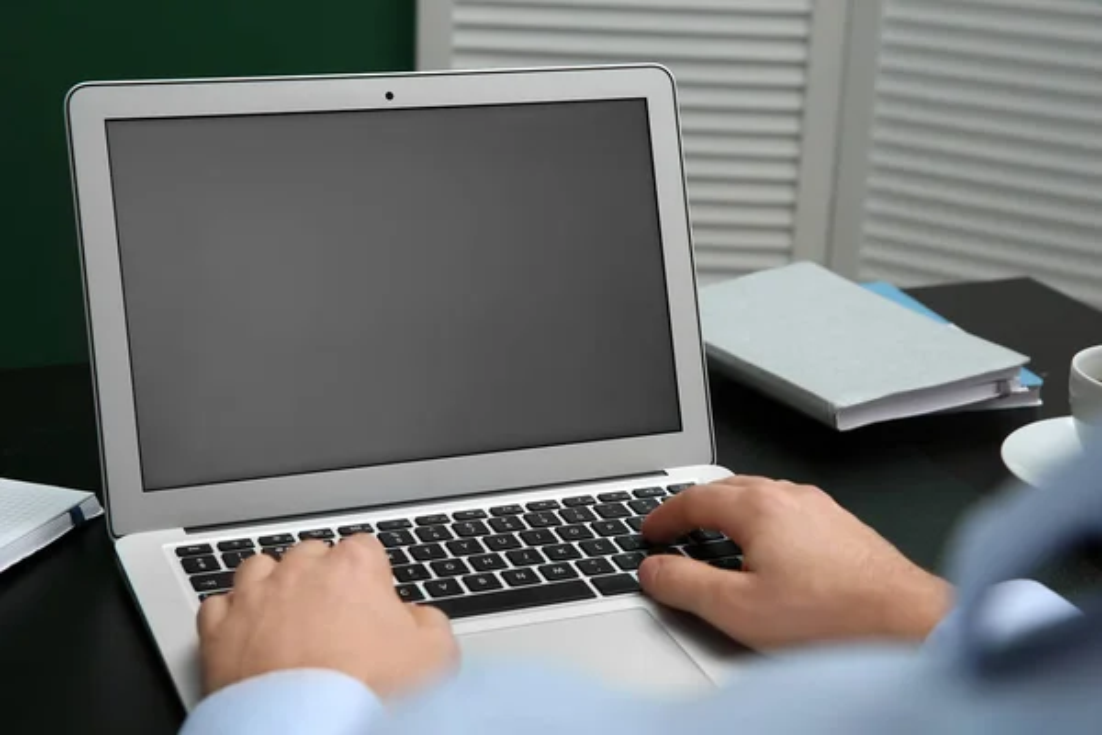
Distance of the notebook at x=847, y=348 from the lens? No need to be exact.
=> 129 cm
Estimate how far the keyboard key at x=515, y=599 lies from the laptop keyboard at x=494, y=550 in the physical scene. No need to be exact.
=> 5 cm
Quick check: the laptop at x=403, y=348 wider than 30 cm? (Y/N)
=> Y
